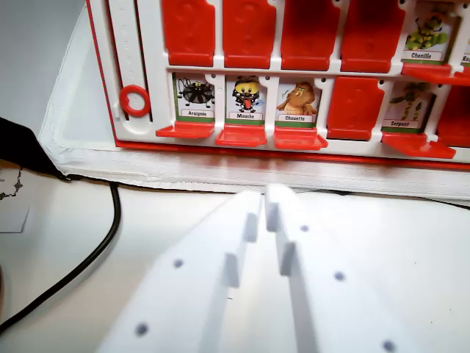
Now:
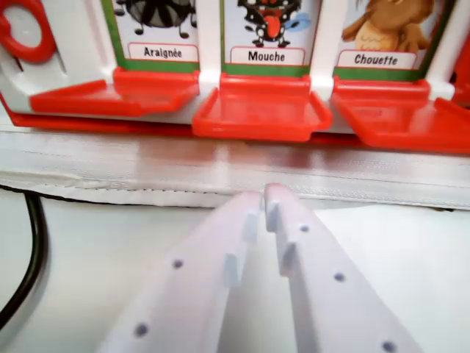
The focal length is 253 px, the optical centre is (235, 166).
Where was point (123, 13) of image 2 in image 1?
[181, 97]
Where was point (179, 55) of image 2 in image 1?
[205, 114]
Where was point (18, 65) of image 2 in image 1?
[127, 117]
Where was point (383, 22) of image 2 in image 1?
[295, 103]
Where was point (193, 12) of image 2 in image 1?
[213, 97]
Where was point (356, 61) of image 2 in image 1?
[286, 118]
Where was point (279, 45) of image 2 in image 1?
[251, 111]
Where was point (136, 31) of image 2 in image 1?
[186, 104]
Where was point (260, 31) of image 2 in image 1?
[242, 105]
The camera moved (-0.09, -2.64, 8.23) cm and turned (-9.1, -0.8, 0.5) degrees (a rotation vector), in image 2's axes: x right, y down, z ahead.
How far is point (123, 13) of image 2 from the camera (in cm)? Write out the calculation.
In image 1: (181, 97)
Lens distortion: small
Corrected for the turn = (181, 97) rotated by (9.1, 0.8, -0.5) degrees = (181, 52)
Parallax in x = 181 - 123 = 58 px
Pixels from centre = 181 - 235 = -54 px
Depth = (focal length * move right - pixels from centre * move ahead) / parallax = (253 * (-0.09) - (-54) * 8.23) / 58 = (-22.77 - (-444.42)) / 58 = 421.65 / 58 = 7.3 cm
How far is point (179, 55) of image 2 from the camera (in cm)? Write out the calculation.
In image 1: (205, 114)
Lens distortion: small
Corrected for the turn = (205, 114) rotated by (9.1, 0.8, -0.5) degrees = (207, 71)
Parallax in x = 207 - 179 = 28 px
Pixels from centre = 207 - 235 = -28 px
Depth = (focal length * move right - pixels from centre * move ahead) / parallax = (253 * (-0.09) - (-28) * 8.23) / 28 = (-22.77 - (-230.44)) / 28 = 207.67 / 28 = 7.4 cm
